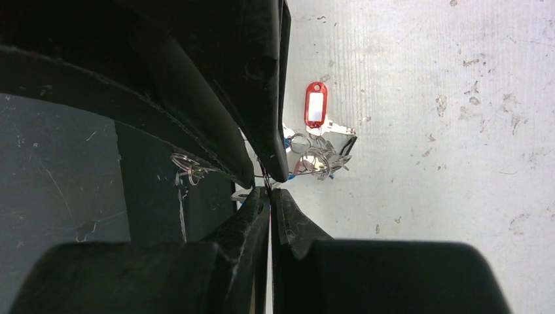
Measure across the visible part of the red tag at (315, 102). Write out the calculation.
Actual size ≈ 4.9 cm
Edge pixels: (314, 128), (317, 82)
Size in pixels = √((317 − 314)² + (128 − 82)²) = 46 px
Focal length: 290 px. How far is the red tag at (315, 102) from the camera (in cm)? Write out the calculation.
Depth = focal length × actual size / size in pixels = 290 × 4.9 / 46 = 30.9 cm
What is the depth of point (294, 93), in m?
0.307
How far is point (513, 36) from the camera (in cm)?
27.7
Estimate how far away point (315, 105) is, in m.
0.303
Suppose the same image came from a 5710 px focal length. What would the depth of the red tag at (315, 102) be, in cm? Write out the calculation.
Depth = focal length × actual size / size in pixels = 5710 × 4.9 / 46 = 608.2 cm
